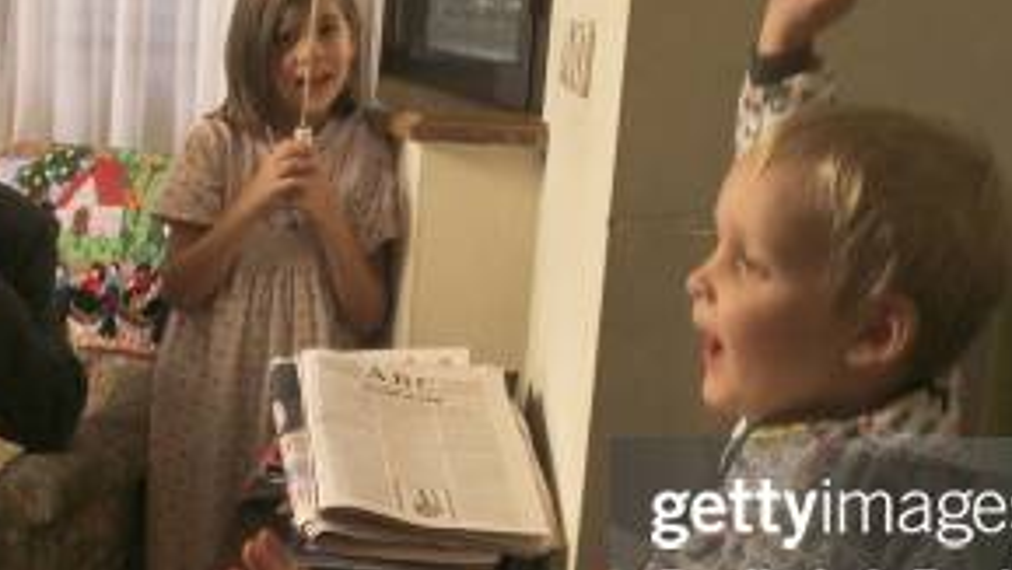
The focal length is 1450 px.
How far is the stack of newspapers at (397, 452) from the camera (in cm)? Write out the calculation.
Edge pixels: (278, 450), (536, 450)
True span: about 26.6 cm
Span in the image = 536 - 278 = 258 px
Distance = focal length * true span / span in the image = 1450 * 26.6 / 258 = 149.5 cm
